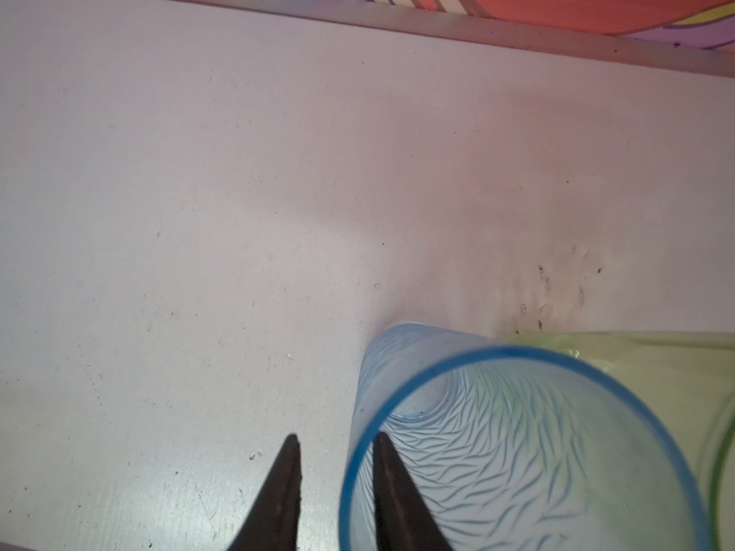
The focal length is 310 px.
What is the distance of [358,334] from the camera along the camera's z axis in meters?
0.22

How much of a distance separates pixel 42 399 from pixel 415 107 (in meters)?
0.33

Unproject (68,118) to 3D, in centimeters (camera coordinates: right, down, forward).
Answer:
(-22.6, -11.1, 20.7)

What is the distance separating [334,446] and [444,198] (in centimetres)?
17.9

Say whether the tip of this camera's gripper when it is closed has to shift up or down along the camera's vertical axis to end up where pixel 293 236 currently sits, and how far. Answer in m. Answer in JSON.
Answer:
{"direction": "up", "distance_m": 0.076}

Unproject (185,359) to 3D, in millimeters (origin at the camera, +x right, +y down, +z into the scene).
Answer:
(-128, 55, 204)

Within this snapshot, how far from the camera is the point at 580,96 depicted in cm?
24.2

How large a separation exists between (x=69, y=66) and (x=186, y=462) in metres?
0.29

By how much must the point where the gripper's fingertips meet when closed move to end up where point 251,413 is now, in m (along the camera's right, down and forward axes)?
(-0.068, 0.039, 0.112)

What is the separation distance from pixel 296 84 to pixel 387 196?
10.4 cm

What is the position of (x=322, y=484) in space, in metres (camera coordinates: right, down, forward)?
(-0.031, 0.133, 0.207)

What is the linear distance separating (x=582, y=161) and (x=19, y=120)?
41.6 centimetres

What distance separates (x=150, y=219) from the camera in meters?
0.21

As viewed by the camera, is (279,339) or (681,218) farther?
(681,218)

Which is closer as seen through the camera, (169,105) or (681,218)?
(169,105)

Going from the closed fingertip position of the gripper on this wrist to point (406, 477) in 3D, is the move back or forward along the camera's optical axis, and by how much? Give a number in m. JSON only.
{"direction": "back", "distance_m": 0.017}

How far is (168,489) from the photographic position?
0.20 metres

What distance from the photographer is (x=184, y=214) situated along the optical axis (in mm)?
210

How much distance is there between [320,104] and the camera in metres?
0.23

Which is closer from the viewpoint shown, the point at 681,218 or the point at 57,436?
the point at 57,436

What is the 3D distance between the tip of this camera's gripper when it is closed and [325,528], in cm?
15.7

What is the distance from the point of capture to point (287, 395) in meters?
0.21

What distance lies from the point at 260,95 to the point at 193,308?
0.507ft

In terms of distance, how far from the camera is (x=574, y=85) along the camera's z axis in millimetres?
243

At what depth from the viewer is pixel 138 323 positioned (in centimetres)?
20.2
